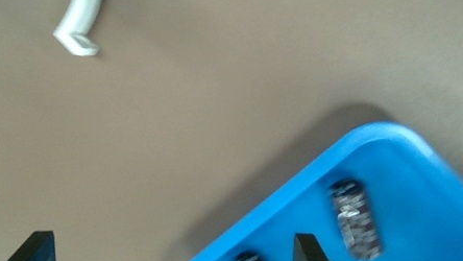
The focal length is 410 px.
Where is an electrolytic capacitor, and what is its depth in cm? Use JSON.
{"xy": [357, 224], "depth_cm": 31.6}
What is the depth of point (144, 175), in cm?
37.7
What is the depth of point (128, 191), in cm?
38.5
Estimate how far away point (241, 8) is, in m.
0.322
